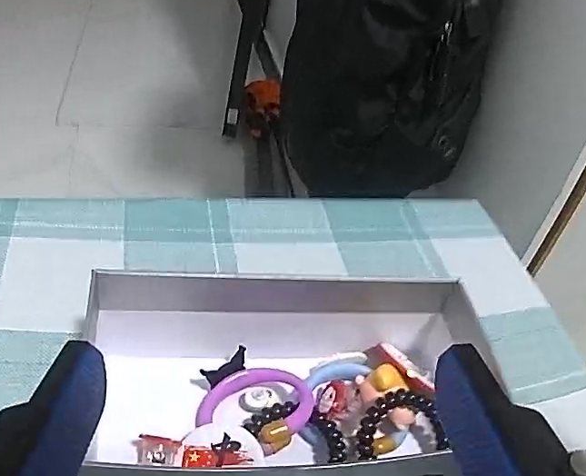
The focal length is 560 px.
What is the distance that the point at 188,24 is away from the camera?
1728 millimetres

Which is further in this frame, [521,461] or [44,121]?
[44,121]

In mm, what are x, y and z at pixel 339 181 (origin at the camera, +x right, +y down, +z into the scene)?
(51, -62, 615)

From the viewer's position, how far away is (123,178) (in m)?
1.070

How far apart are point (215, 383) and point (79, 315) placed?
8.9 centimetres

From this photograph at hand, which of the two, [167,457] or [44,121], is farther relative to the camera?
[44,121]

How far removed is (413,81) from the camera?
518 millimetres

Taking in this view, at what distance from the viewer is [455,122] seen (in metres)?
0.544

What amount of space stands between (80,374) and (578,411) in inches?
12.14

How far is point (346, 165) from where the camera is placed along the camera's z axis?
0.599 meters

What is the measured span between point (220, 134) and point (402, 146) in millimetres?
770

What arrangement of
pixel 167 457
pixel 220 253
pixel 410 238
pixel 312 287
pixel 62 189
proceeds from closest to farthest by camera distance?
pixel 167 457, pixel 312 287, pixel 220 253, pixel 410 238, pixel 62 189

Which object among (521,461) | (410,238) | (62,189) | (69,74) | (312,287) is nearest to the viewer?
(521,461)

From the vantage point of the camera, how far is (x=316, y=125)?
0.612 m

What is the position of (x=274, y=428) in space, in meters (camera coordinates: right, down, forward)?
(-0.007, 0.083, 0.236)

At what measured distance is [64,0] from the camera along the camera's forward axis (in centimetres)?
173.0

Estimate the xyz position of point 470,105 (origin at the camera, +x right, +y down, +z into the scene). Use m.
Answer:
(0.186, -0.136, 0.553)

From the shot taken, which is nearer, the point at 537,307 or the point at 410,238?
the point at 537,307

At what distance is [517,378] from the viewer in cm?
31.7

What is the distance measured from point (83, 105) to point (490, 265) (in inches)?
43.80

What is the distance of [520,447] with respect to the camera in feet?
0.264

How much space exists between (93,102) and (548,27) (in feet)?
3.548

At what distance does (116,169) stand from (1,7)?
3.406 feet
